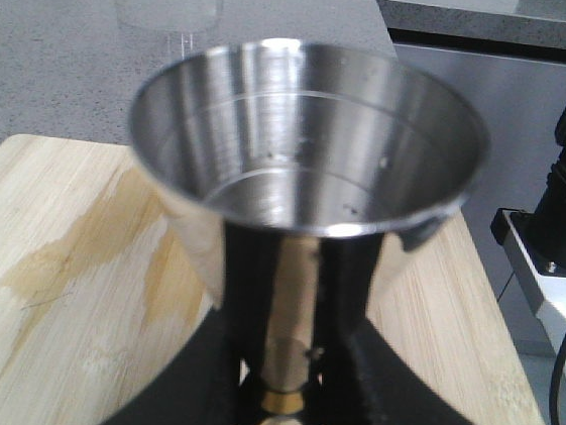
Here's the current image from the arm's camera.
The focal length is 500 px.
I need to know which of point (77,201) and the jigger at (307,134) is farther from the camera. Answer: point (77,201)
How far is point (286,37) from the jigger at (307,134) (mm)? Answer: 470
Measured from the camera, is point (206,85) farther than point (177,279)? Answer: no
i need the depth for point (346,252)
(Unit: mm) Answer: 61
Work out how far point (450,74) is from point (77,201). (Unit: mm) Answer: 684
